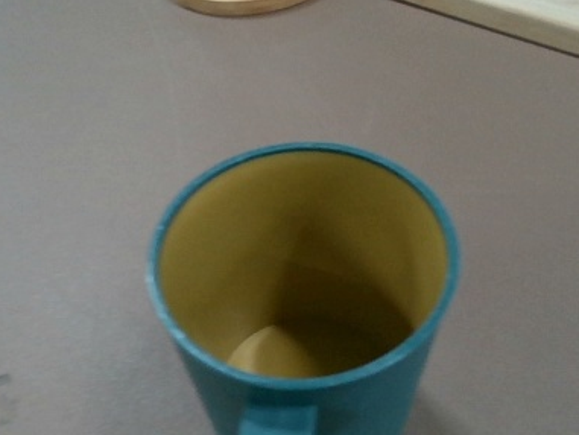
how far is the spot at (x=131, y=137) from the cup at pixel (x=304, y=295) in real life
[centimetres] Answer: About 16.8 centimetres, straight-line.
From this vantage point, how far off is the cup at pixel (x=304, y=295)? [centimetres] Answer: That's 23.9 centimetres.
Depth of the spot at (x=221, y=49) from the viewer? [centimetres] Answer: That's 40.6 centimetres.
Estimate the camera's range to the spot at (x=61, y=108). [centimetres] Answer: Around 37.2 centimetres.
